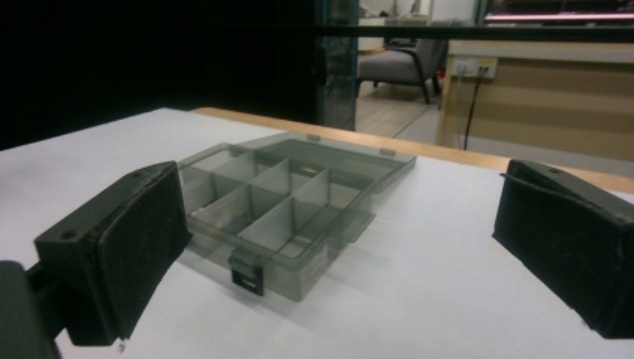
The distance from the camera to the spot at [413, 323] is 209 mm.
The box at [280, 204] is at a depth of 260 mm.
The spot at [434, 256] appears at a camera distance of 265 mm.
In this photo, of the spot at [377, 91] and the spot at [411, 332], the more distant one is the spot at [377, 91].
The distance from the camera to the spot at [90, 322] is 59 mm.
